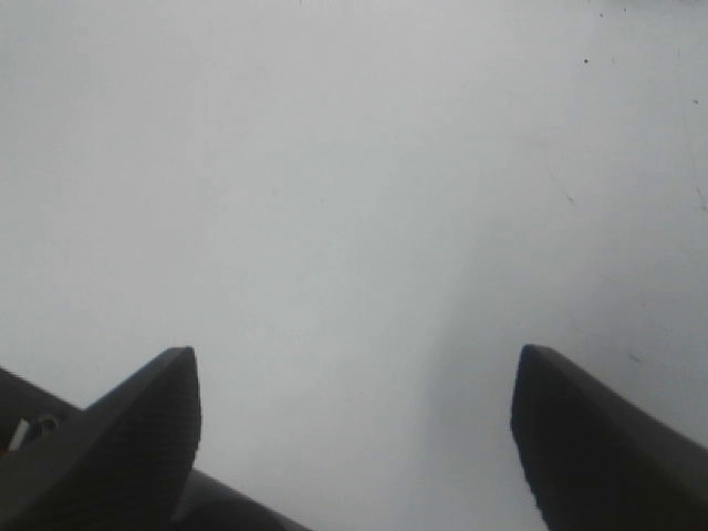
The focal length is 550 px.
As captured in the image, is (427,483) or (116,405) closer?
(116,405)

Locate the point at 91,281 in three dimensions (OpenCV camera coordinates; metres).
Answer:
(-0.153, 0.022, 0.324)

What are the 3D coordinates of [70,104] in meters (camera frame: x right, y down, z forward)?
(-0.177, -0.087, 0.348)

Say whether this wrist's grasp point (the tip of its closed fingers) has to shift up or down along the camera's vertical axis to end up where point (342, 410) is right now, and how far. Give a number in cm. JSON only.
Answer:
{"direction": "down", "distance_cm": 5.5}

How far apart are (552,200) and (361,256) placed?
10.3 centimetres

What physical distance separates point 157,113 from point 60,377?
16.4cm

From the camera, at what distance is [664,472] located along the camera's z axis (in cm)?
7.2

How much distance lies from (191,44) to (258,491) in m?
0.260

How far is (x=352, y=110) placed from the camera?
1.029 ft

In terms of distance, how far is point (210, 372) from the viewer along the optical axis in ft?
0.990

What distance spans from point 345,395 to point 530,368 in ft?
0.616

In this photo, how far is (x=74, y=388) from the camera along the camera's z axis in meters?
0.315

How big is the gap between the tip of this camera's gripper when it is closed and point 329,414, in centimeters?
17.5

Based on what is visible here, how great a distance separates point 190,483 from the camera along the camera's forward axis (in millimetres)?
293

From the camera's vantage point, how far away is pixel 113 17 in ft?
1.162

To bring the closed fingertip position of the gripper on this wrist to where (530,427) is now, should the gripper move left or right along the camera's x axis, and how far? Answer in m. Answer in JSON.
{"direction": "right", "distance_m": 0.035}

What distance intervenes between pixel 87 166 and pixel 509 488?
295 millimetres

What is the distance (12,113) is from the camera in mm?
354

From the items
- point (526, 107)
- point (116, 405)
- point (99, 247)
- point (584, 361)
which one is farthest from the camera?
point (99, 247)

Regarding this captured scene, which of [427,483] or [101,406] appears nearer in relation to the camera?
[101,406]

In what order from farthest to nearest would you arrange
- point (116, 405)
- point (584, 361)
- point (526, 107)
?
point (526, 107) > point (584, 361) > point (116, 405)

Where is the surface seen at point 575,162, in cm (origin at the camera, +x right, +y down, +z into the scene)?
(11.5, -4.2, 28.6)

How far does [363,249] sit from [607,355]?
13.1cm

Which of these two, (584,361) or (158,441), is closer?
(158,441)

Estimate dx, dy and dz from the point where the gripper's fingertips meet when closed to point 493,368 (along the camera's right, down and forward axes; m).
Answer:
(0.069, 0.031, 0.155)

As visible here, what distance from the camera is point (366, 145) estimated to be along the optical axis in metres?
0.308

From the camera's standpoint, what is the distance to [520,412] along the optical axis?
0.117 meters
